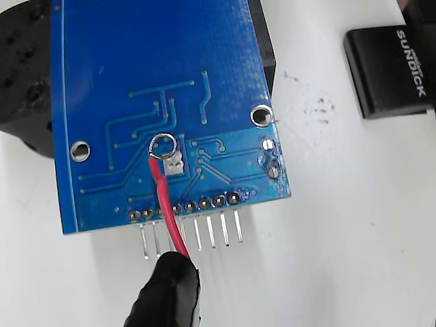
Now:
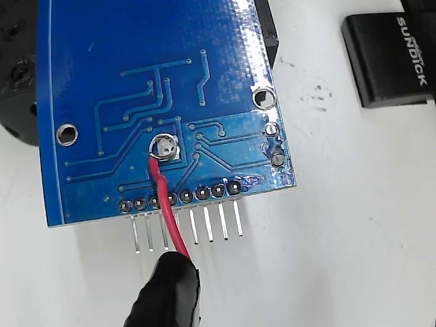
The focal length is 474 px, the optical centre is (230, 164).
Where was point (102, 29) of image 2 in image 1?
[111, 52]
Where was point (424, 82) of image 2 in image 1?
[422, 93]
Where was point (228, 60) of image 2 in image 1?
[228, 81]
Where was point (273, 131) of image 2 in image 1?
[269, 146]
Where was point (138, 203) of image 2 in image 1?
[146, 213]
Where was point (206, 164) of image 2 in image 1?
[208, 177]
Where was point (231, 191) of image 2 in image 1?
[231, 201]
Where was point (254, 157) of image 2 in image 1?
[252, 171]
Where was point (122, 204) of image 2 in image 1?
[131, 213]
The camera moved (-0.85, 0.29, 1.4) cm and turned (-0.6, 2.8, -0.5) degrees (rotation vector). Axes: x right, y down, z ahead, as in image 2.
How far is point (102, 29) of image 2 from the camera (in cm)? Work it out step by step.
Same point in image 1: (111, 52)
Lens distortion: too large to triangulate
Depth ≈ 16.7 cm
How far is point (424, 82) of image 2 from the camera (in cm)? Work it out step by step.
Same point in image 1: (422, 93)
Lens distortion: too large to triangulate
Depth ≈ 23.2 cm
